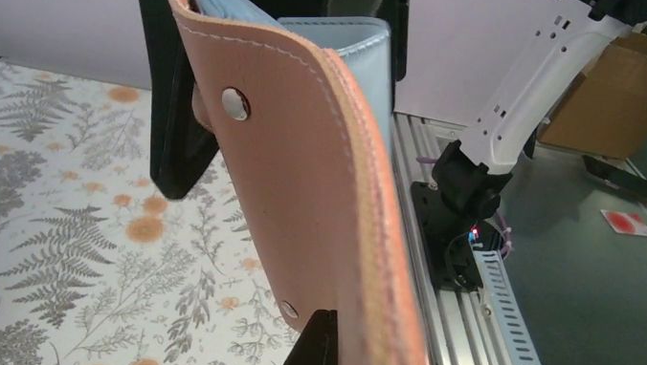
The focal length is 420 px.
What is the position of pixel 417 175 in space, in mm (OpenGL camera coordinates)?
(161, 12, -698)

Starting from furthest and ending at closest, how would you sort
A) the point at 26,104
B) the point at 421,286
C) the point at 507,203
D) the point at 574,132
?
the point at 574,132, the point at 507,203, the point at 26,104, the point at 421,286

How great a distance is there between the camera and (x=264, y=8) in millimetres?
154

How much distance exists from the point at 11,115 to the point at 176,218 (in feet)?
0.973

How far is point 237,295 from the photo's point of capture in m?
0.464

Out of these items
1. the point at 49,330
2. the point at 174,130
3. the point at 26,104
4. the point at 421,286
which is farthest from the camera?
the point at 26,104

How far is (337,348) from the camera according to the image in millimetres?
71

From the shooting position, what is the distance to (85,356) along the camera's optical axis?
1.262ft

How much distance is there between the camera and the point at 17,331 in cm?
38.9

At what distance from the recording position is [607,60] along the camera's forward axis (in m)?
0.742

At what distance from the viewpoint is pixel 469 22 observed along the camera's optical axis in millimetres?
717

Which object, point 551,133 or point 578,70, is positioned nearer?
point 578,70

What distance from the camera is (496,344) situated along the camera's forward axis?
1.589ft

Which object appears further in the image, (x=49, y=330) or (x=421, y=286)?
(x=421, y=286)

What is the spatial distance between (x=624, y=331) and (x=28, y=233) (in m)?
0.754

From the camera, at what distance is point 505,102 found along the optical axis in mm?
456

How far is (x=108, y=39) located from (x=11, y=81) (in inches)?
6.40

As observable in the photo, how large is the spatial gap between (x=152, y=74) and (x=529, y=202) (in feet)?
2.342

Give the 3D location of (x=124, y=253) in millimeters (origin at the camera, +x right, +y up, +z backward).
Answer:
(-222, -80, -471)

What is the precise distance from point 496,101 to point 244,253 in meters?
0.348

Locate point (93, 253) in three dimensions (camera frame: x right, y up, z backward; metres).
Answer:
(-0.252, -0.078, -0.463)

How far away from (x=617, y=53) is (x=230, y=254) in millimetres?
765

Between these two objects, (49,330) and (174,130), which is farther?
(49,330)
